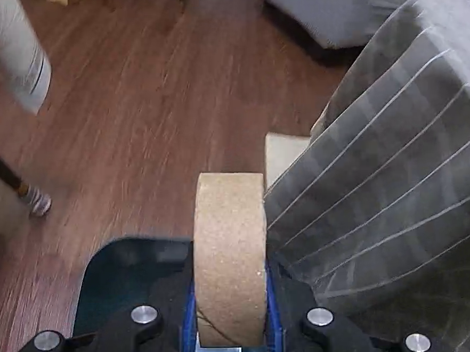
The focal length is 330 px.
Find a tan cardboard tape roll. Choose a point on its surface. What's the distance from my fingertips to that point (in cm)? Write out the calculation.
Where the fingertips would meet: at (229, 255), depth ≈ 13.1 cm
Tan cardboard tape roll: at (229, 253), depth ≈ 9.0 cm
Forward = object depth − fingertip depth = 9.0 − 13.1 = -4.1 cm
Right of the fingertips ≈ 0.0 cm
Down from the fingertips ≈ -1.1 cm
Distance = √(forward² + right² + down²) = √((-4.1)² + 0.0² + (-1.1)²) = 4.2 cm
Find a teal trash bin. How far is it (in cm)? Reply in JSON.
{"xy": [105, 286], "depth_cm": 34.9}
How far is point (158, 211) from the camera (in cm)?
66.6
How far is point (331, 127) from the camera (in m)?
0.281
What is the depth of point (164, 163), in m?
0.739
